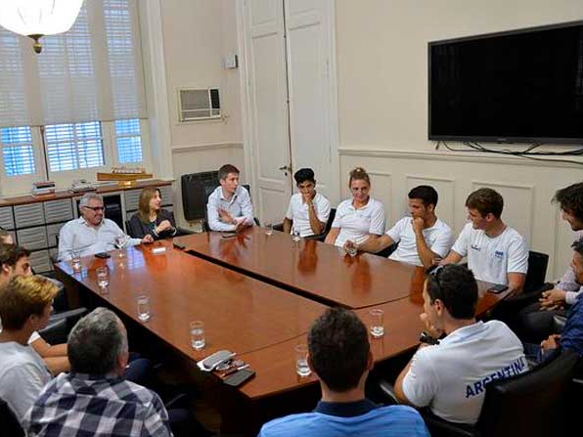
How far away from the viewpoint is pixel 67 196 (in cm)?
606

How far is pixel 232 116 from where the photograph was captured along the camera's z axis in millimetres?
7415

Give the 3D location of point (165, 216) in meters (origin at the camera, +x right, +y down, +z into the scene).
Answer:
(-1.07, -0.02, 5.08)

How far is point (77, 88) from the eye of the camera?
6.44 m

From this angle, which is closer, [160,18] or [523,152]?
[523,152]

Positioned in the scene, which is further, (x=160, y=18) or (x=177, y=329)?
(x=160, y=18)

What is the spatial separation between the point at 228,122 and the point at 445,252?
13.7ft

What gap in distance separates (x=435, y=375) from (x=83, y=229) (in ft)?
11.0

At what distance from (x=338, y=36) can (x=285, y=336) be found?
152 inches

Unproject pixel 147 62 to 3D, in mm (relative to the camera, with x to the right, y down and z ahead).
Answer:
(-1661, -1802, 6841)

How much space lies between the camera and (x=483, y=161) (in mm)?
4725

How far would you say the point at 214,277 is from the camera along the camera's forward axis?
144 inches

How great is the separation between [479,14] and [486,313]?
2.69 metres

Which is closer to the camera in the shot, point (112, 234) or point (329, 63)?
point (112, 234)

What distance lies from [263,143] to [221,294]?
12.7ft

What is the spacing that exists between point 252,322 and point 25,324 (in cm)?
103

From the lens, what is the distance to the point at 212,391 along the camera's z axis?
2481 mm

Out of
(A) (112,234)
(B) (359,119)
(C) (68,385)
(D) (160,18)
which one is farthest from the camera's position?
(D) (160,18)

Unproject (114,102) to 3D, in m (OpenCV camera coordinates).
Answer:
(-2.00, -1.32, 6.73)

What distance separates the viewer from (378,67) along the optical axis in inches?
214

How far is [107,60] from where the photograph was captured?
6612mm

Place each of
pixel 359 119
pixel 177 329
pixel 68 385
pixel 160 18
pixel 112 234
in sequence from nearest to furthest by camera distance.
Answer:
pixel 68 385, pixel 177 329, pixel 112 234, pixel 359 119, pixel 160 18

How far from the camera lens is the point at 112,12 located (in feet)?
21.7
